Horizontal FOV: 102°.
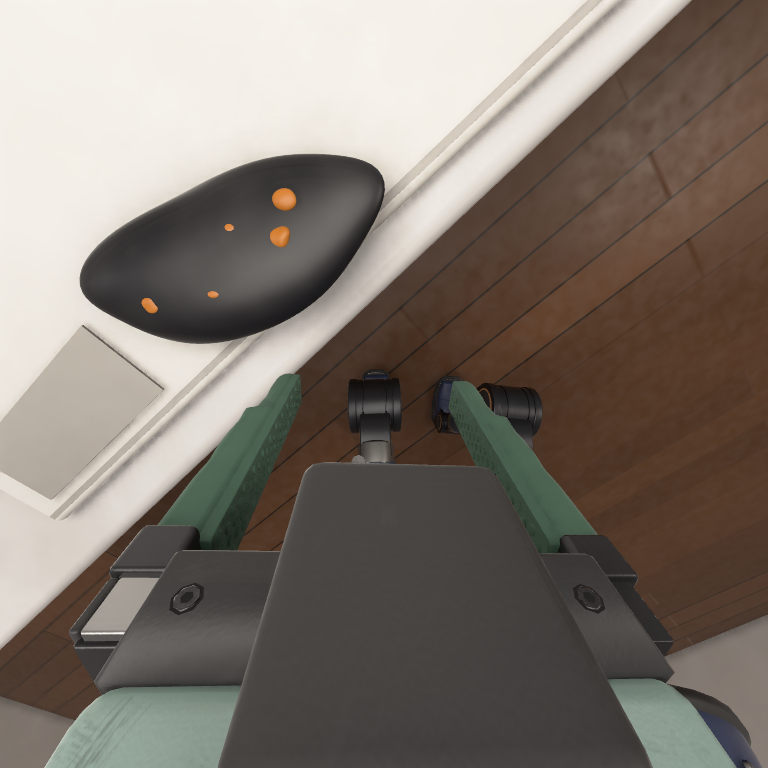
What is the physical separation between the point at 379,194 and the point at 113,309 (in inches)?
6.91

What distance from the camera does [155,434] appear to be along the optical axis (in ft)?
0.872

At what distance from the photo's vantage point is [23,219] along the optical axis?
19.4 cm

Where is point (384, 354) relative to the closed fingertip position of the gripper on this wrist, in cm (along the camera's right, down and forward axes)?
(0.5, -10.2, 86.1)

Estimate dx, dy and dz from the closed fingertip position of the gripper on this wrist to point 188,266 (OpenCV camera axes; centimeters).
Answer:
(-10.7, -7.1, 0.8)

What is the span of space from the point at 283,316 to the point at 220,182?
7.8 centimetres

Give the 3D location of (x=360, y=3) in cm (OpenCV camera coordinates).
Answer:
(-1.2, -19.6, 16.0)

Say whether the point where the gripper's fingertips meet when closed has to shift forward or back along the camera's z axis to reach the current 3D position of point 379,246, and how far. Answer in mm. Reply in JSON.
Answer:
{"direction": "forward", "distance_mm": 49}

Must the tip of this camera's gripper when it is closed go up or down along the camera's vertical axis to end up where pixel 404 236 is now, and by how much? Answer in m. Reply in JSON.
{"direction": "up", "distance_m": 0.107}

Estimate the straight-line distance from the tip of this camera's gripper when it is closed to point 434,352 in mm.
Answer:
887

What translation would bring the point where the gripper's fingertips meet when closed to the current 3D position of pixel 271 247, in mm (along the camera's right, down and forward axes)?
(-59, -80, 5)

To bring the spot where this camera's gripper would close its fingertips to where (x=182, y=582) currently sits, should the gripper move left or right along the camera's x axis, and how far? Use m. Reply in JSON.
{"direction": "left", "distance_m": 0.030}

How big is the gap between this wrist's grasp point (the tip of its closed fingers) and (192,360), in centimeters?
15.8

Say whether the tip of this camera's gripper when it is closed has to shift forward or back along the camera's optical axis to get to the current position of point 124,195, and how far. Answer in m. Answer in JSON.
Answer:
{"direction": "forward", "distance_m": 0.022}

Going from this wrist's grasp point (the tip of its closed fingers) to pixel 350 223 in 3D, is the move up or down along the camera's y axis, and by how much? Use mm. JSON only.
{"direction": "up", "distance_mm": 93}

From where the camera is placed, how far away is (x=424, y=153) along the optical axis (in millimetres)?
187

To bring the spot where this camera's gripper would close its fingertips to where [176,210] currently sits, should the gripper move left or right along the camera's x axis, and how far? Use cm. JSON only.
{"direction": "left", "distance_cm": 11.1}

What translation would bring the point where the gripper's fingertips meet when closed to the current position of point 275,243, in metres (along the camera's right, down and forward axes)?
(-0.056, -0.082, 0.004)

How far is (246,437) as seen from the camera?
4.20 inches

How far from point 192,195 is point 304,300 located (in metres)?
0.081
